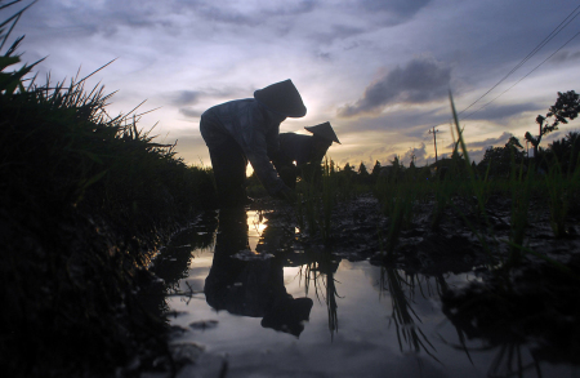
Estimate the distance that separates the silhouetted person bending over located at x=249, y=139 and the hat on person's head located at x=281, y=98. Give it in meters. 0.43 m
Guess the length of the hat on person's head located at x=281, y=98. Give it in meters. 0.39 m
